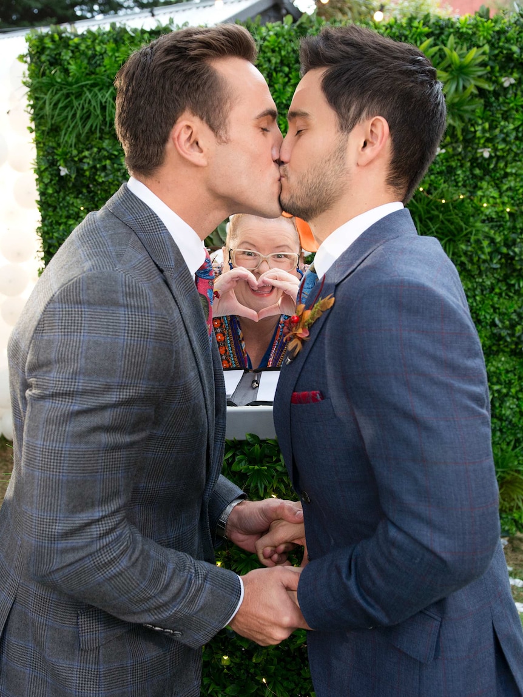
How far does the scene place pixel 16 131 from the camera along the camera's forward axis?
205 inches

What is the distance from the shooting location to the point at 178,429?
60.4 inches

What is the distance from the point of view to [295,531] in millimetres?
1948

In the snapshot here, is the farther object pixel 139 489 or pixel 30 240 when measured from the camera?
pixel 30 240

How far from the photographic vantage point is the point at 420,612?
4.50 ft

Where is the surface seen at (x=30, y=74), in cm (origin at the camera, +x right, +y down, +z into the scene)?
(-182, -215, 475)

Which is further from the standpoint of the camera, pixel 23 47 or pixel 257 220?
pixel 23 47

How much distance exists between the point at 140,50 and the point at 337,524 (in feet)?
5.08

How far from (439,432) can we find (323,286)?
0.50m

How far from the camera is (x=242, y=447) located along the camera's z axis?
222 cm

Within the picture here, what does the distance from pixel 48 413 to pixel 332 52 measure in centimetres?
124

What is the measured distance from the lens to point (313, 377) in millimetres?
1428

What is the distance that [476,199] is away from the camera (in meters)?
4.72

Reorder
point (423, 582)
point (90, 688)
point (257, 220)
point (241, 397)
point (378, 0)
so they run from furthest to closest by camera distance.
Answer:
1. point (378, 0)
2. point (257, 220)
3. point (241, 397)
4. point (90, 688)
5. point (423, 582)

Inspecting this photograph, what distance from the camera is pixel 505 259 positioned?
484 centimetres

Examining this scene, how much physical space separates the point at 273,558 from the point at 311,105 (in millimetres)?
1421

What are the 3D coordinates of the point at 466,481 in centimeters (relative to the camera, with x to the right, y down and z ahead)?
(40, 26, 117)

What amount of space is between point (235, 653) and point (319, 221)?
152cm

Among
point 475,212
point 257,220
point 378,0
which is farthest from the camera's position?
point 378,0

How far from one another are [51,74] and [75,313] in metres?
4.17

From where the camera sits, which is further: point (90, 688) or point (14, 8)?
point (14, 8)

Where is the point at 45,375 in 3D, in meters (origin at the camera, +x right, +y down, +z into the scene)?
(-0.46, 0.06, 1.28)

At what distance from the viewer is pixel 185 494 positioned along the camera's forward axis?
5.51 ft
